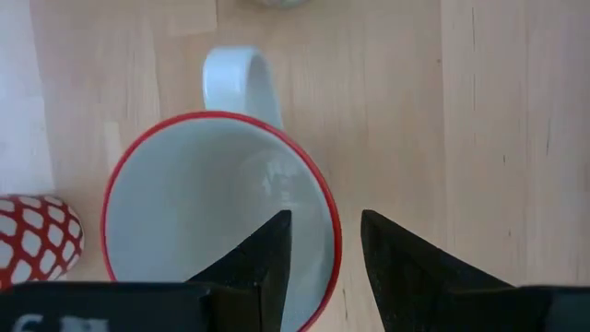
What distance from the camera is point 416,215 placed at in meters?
0.196

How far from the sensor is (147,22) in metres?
0.210

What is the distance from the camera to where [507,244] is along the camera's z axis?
18.9 centimetres

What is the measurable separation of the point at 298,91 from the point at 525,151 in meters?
0.148

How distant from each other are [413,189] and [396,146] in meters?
0.030

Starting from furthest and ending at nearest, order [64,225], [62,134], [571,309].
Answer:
[62,134], [64,225], [571,309]

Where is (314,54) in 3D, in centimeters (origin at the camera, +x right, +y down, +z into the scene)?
(1.1, -7.5, 19.6)

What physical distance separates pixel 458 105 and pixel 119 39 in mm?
238

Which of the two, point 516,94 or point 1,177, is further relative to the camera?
point 1,177

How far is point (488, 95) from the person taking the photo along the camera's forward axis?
0.600ft

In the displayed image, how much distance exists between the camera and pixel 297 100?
0.200 m

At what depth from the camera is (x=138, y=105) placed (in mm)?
217

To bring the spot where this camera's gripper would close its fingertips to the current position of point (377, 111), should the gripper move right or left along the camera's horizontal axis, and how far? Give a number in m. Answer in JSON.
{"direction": "right", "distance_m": 0.042}

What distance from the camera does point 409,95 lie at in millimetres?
190

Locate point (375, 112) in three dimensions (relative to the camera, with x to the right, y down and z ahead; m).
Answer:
(0.051, -0.037, 0.194)

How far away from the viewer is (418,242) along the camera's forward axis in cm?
7.9

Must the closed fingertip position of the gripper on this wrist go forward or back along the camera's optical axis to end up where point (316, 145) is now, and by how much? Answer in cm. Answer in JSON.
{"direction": "forward", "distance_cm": 9.1}

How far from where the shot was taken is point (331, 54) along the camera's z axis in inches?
7.65

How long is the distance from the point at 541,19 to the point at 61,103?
1.087ft

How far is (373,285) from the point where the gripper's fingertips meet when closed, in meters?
0.028

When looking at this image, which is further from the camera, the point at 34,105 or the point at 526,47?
the point at 34,105

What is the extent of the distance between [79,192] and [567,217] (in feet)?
1.116

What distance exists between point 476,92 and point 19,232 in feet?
0.928

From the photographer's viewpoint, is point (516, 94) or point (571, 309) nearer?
point (571, 309)

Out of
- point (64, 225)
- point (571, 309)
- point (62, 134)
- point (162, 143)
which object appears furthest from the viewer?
point (62, 134)

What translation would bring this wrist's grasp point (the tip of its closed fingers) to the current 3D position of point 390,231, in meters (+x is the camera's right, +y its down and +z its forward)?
(0.017, -0.001, -0.023)

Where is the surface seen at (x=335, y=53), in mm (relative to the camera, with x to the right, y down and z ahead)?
(24, -75, 194)
